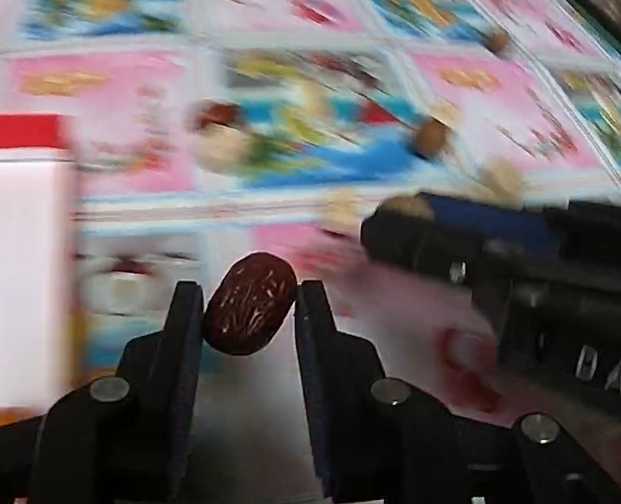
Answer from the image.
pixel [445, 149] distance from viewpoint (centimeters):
29
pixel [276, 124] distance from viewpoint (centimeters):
28
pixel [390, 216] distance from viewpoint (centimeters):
16
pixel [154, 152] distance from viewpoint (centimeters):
25
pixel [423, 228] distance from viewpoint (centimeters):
15
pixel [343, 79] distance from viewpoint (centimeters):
32
